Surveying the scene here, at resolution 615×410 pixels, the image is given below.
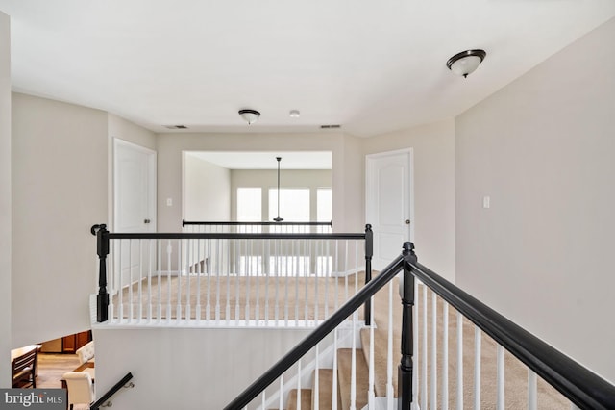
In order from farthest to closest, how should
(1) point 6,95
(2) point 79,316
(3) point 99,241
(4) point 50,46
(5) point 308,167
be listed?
(5) point 308,167 > (2) point 79,316 > (3) point 99,241 > (4) point 50,46 > (1) point 6,95

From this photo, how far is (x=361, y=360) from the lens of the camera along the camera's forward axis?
226cm

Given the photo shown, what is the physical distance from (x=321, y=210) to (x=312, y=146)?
12.7ft

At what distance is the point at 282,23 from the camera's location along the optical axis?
5.58 feet

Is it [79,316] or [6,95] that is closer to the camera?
[6,95]

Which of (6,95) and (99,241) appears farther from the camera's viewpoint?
(99,241)

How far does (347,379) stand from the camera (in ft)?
6.76

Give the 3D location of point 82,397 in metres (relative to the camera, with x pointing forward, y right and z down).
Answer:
(4.80, -4.08, 3.48)

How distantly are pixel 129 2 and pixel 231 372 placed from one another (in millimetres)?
2968

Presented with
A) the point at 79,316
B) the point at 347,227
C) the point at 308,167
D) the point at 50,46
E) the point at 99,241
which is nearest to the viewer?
the point at 50,46

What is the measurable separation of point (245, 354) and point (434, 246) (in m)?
2.82

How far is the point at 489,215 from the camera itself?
2834 mm

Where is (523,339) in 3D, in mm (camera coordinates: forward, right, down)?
(613, 498, 310)

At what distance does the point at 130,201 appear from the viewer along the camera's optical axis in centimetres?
381

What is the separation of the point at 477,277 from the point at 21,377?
26.7ft

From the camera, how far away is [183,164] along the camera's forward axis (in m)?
4.40

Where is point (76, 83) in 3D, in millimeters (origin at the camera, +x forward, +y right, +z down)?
(2568, -2238, -1177)

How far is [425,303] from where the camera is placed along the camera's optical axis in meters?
1.08

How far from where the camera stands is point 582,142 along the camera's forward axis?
1.80 meters

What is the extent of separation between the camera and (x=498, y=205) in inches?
106

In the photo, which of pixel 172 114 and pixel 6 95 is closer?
pixel 6 95

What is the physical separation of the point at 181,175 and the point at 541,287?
4.69 metres

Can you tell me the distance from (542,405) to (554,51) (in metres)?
2.41
